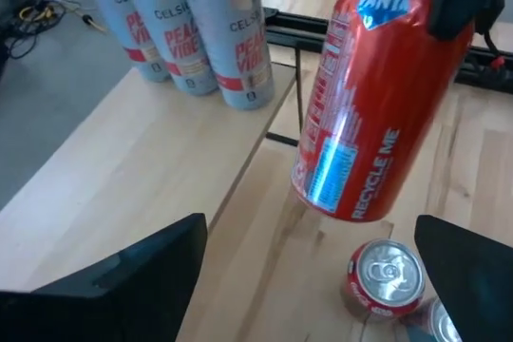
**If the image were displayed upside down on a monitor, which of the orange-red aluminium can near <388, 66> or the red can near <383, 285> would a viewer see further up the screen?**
the red can

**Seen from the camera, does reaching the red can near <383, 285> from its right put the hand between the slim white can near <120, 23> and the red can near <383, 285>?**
no

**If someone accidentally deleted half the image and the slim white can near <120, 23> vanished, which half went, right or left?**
left

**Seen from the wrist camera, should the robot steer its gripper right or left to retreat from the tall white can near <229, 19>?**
right

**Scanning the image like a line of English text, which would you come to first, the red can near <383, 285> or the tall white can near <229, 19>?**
the tall white can

